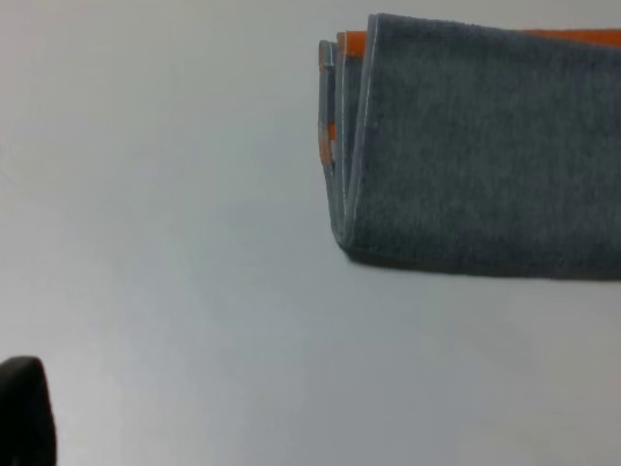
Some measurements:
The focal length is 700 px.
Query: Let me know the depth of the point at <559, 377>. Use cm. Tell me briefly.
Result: Seen from the camera, the point at <559, 377> lies at a depth of 35.8cm.
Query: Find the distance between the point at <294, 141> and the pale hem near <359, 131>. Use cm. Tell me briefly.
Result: Straight-line distance, the point at <294, 141> to the pale hem near <359, 131>: 4.1cm.
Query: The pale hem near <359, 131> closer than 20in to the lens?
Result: yes
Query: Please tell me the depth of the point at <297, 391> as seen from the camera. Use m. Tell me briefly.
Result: The range from the camera to the point at <297, 391> is 0.348m.
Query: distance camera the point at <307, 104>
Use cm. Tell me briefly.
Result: Measured from the camera, the point at <307, 104> is 43.5cm away.
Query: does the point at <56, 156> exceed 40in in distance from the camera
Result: no
